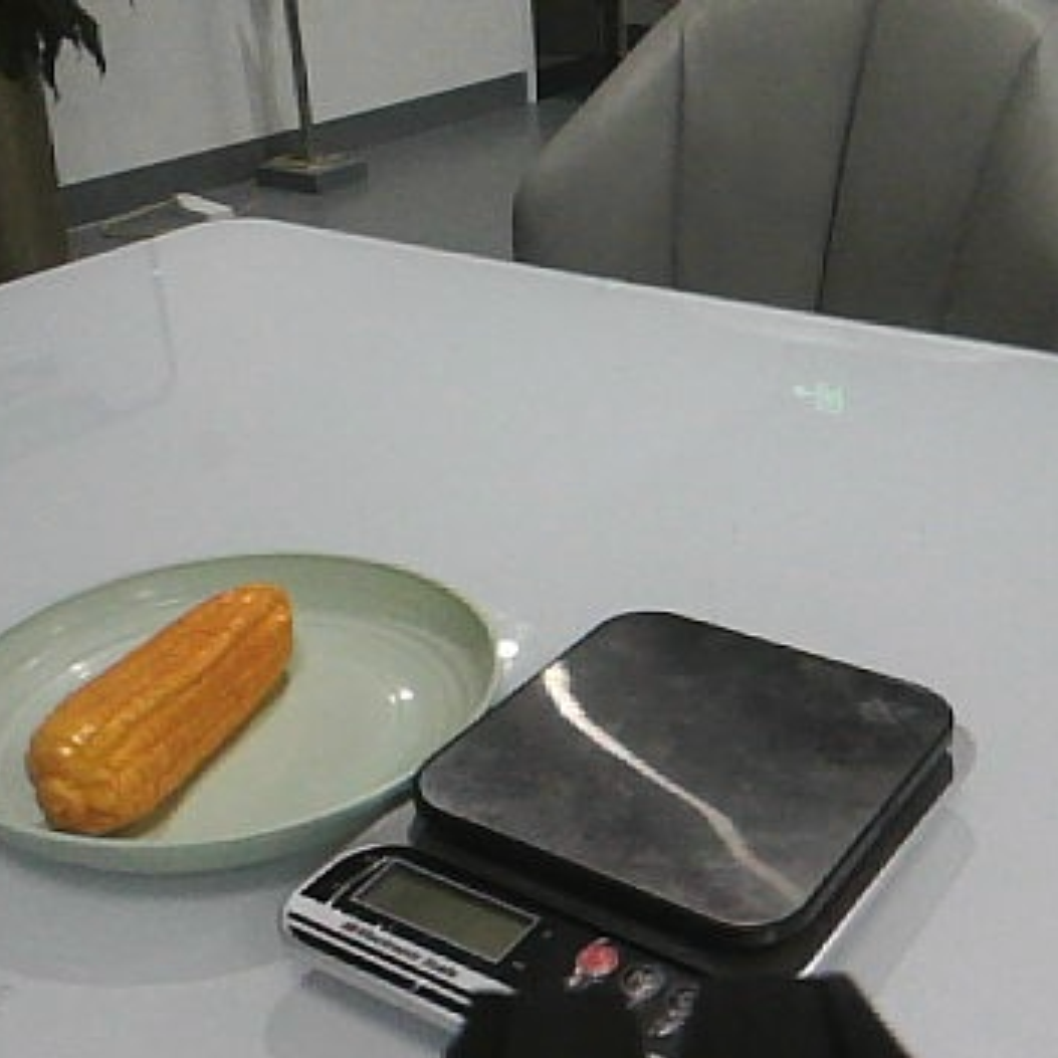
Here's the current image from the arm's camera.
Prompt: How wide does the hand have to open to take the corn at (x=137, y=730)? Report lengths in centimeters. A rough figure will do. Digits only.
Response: 4

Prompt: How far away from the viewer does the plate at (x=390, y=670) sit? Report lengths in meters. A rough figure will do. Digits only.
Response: 0.58

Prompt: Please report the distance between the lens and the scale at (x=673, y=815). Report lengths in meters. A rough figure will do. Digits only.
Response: 0.44

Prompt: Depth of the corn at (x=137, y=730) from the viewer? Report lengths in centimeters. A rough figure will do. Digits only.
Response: 48

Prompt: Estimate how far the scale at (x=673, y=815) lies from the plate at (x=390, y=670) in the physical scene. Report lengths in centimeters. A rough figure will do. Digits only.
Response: 18

